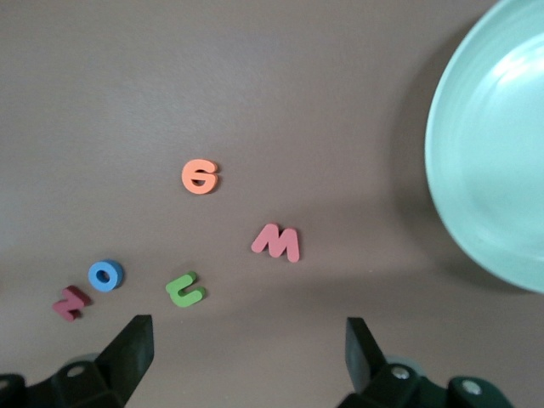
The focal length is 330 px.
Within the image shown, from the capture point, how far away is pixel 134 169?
252 millimetres

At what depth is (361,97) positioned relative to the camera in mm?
227

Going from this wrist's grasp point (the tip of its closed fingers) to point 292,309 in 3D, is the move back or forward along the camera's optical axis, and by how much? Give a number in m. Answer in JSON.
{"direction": "forward", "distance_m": 0.093}

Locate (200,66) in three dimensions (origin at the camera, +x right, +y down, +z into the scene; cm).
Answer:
(-5.3, -10.0, 23.5)

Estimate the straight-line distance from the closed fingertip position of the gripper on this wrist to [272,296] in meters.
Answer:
0.094

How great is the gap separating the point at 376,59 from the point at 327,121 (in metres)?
0.051

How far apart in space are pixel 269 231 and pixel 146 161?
0.107 metres

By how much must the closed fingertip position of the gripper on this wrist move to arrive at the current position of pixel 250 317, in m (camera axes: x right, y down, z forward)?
(-0.008, 0.030, 0.098)

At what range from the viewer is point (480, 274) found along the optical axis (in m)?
0.237

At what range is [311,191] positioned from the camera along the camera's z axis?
0.241 m

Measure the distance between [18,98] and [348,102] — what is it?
0.252 meters

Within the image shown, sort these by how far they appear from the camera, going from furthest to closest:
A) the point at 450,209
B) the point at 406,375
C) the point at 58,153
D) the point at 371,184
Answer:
1. the point at 58,153
2. the point at 371,184
3. the point at 450,209
4. the point at 406,375

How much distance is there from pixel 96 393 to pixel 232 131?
0.600 feet

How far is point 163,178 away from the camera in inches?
9.88

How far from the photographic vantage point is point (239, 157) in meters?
0.243

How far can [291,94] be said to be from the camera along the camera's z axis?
232 mm

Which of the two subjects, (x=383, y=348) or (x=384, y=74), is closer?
(x=384, y=74)

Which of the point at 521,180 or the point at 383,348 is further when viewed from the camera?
the point at 383,348

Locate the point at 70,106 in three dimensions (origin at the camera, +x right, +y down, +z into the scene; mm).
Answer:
(-156, -76, 250)

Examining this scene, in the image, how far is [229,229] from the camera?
252mm

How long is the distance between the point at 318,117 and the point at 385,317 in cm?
15.8

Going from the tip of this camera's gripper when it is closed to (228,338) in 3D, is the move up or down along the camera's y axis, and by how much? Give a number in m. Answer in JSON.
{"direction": "down", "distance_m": 0.049}

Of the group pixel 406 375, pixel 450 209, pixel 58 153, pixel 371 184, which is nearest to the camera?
pixel 406 375

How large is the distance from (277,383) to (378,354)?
0.596 ft

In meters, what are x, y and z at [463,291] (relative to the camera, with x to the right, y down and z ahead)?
(0.140, 0.063, 0.240)

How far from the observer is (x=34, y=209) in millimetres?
266
